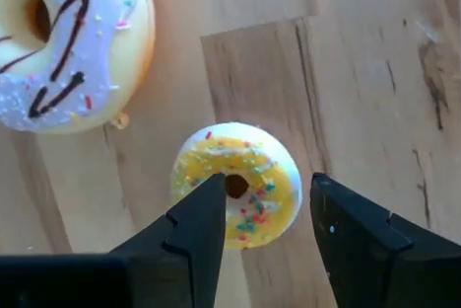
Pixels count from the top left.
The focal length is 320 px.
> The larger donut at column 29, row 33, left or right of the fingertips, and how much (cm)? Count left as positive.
+8.6
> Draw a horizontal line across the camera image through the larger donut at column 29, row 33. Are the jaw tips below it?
yes
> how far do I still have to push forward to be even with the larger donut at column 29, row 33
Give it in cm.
2.3
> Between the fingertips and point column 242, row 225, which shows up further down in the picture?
point column 242, row 225
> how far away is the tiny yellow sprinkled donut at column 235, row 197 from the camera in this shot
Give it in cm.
11.8
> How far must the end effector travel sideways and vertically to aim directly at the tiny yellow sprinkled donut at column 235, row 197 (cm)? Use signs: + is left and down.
(+1.2, +0.8)
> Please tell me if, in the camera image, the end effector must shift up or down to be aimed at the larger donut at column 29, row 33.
up
